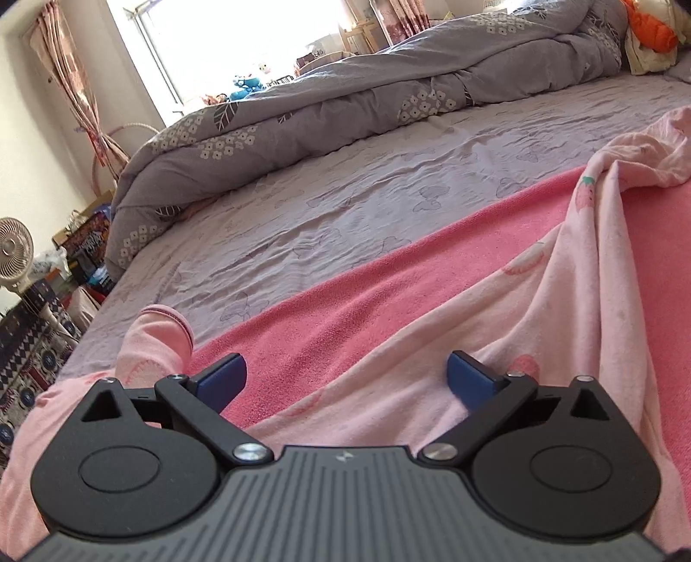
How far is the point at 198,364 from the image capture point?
0.733ft

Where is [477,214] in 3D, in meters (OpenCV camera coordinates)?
(0.102, -0.052, 0.233)

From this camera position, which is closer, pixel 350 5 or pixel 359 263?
pixel 359 263

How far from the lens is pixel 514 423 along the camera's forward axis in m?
0.07

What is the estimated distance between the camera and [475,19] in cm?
56.9

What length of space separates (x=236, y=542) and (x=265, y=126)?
2.361ft

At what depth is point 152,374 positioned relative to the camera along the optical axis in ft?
0.51

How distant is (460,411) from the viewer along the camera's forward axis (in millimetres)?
119

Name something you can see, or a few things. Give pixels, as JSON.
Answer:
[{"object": "pink garment", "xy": [562, 311]}]

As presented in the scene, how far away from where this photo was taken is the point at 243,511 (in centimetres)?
4.4

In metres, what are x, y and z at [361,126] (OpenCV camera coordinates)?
(0.031, -0.323, 0.625)

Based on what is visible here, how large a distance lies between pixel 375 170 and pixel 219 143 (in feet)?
1.34

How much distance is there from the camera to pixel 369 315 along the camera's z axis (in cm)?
19.7

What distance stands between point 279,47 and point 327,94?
211.8 centimetres

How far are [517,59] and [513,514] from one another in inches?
32.14

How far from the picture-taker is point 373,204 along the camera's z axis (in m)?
0.35

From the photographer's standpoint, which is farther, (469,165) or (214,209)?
(214,209)

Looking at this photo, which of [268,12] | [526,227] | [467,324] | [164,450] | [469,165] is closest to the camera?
[164,450]
